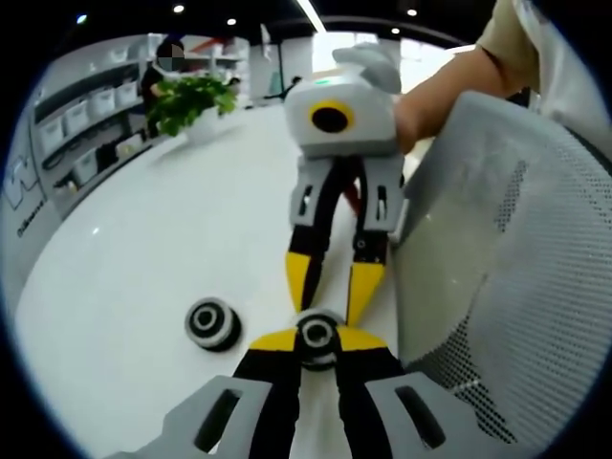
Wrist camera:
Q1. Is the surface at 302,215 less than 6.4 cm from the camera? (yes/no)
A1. No.

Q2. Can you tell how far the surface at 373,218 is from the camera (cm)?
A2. 13.2 cm.

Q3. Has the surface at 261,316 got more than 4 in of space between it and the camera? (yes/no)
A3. Yes.

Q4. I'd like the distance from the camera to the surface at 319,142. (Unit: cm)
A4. 13.3 cm.

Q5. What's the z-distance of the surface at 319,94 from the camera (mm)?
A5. 97 mm.

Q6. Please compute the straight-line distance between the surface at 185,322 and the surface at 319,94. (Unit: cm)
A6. 18.0 cm.

